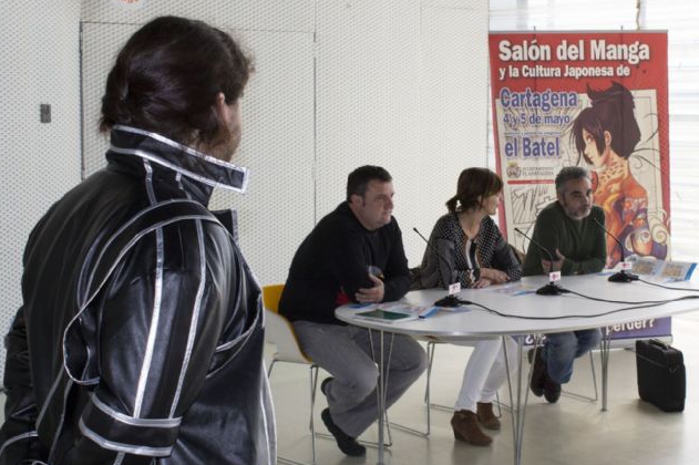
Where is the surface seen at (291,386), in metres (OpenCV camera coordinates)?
(-0.35, 0.94, 5.12)

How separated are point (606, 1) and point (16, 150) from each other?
4.30 metres

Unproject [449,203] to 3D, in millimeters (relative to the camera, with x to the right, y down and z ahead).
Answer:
(530, -156, 4490)

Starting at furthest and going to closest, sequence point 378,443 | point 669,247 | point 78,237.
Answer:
point 669,247 > point 378,443 > point 78,237

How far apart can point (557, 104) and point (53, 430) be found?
499 cm

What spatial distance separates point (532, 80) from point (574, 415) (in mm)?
2257

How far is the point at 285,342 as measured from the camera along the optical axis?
12.7 ft

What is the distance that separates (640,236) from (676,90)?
1.68 m

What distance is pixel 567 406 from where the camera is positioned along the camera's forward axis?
4.71 m

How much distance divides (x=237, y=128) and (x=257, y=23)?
16.5 feet

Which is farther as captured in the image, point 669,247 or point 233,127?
point 669,247

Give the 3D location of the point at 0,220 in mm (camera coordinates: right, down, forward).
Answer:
(-1969, -66, 4758)

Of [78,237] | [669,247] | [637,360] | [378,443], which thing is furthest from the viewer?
[669,247]

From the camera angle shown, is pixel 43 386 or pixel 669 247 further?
pixel 669 247

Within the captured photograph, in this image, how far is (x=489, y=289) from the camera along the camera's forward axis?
4294 millimetres

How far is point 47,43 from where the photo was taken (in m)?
5.04

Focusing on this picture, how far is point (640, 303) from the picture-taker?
12.7 feet

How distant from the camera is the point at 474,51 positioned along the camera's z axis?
20.7 feet

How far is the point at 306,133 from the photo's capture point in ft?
20.0

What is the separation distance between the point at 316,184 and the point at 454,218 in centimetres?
191

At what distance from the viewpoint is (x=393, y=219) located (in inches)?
166

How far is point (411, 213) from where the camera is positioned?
633 cm
